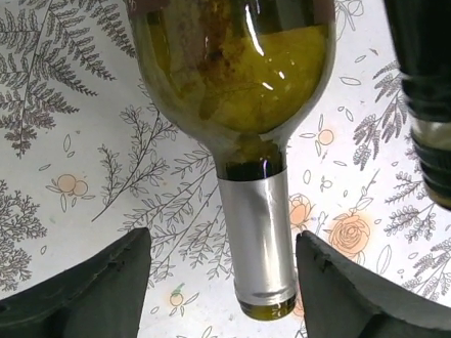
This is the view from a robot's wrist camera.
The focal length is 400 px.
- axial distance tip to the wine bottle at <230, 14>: 4 centimetres.
